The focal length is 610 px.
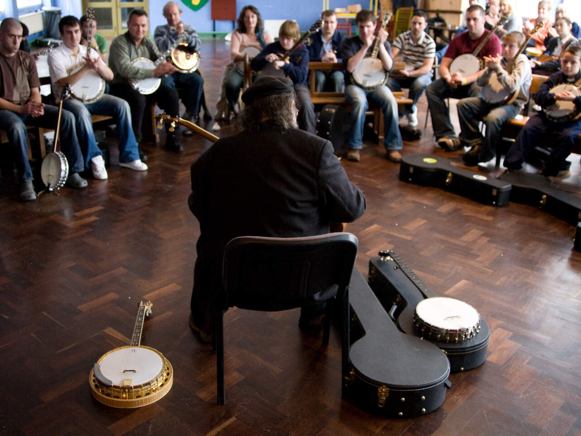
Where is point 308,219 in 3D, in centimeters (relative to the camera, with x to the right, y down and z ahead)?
(7, 1, 240)

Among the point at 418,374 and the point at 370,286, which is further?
the point at 370,286

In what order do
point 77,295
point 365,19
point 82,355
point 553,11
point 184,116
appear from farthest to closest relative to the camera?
point 553,11 → point 184,116 → point 365,19 → point 77,295 → point 82,355

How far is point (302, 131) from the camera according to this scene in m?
2.33

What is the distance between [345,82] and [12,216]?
3347 millimetres

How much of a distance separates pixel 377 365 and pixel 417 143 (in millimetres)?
4162

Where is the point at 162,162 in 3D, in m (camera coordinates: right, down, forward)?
(-1.17, -0.51, 5.52)

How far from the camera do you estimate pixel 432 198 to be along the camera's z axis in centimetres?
484

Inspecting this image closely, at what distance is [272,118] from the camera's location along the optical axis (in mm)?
2310

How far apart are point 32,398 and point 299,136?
1.52 metres

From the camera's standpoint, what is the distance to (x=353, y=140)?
5.78 metres

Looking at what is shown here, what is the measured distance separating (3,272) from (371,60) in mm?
3821

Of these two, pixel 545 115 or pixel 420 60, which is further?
pixel 420 60

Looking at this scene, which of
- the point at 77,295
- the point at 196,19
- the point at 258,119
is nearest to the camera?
the point at 258,119

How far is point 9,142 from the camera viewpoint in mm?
4963

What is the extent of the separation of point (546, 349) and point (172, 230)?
92.9 inches

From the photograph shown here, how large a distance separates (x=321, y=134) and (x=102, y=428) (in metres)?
3.95

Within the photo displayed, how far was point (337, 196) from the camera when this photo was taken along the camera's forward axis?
2345mm

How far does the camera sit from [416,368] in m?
2.47

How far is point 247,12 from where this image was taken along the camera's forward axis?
6570mm

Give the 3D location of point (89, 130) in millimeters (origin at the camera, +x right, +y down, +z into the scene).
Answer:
(-1655, -720, 4907)

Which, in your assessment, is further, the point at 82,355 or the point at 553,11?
the point at 553,11

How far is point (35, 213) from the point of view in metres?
4.33
